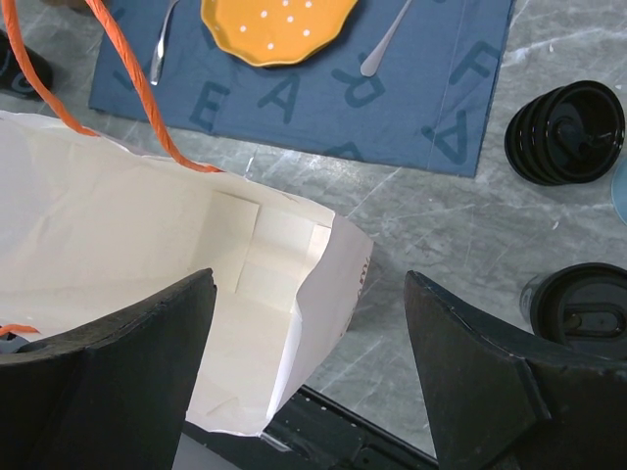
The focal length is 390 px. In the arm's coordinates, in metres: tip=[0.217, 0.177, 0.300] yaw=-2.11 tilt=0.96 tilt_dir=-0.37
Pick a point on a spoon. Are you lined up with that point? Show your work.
Spoon: pixel (370, 64)
Going straight down, the gripper lands at: (377, 265)
Gap right in the image ≈ -0.004 m
Gap up in the image ≈ 0.229 m
Image right, in the arm's axes = (cos(yaw), sin(yaw)) = (cos(-2.11), sin(-2.11)) = (-0.513, -0.858)
Image up, in the arm's axes = (-sin(yaw), cos(yaw)) = (0.858, -0.513)
Move = gap right * image right + gap up * image up = -0.004 * (-0.513, -0.858) + 0.229 * (0.858, -0.513) = (0.199, -0.114) m
Goal = tip + move = (0.217, 0.177) + (0.199, -0.114) = (0.416, 0.063) m
Distance to move = sqrt(0.199^2 + (-0.114)^2) = 0.229 m
Lined up (within 0.02 m)? 0.229 >= 0.02, so no
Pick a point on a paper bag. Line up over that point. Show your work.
Paper bag: pixel (108, 224)
Going straight down, the gripper lands at: (377, 265)
Gap right in the image ≈ -0.203 m
Gap up in the image ≈ 0.035 m
Image right, in the arm's axes = (cos(yaw), sin(yaw)) = (cos(-2.11), sin(-2.11)) = (-0.513, -0.858)
Image up, in the arm's axes = (-sin(yaw), cos(yaw)) = (0.858, -0.513)
Move = gap right * image right + gap up * image up = -0.203 * (-0.513, -0.858) + 0.035 * (0.858, -0.513) = (0.134, 0.156) m
Goal = tip + move = (0.217, 0.177) + (0.134, 0.156) = (0.351, 0.333) m
Distance to move = sqrt(0.134^2 + 0.156^2) = 0.206 m
Lined up already (within 0.02 m)? 0.206 >= 0.02, so no
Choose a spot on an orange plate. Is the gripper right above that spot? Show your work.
Orange plate: pixel (262, 31)
Going straight down, the gripper lands at: (377, 265)
Gap right in the image ≈ -0.134 m
Gap up in the image ≈ 0.280 m
Image right, in the arm's axes = (cos(yaw), sin(yaw)) = (cos(-2.11), sin(-2.11)) = (-0.513, -0.858)
Image up, in the arm's axes = (-sin(yaw), cos(yaw)) = (0.858, -0.513)
Move = gap right * image right + gap up * image up = -0.134 * (-0.513, -0.858) + 0.280 * (0.858, -0.513) = (0.309, -0.029) m
Goal = tip + move = (0.217, 0.177) + (0.309, -0.029) = (0.526, 0.148) m
Distance to move = sqrt(0.309^2 + (-0.029)^2) = 0.310 m
Lined up (within 0.02 m)? 0.310 >= 0.02, so no
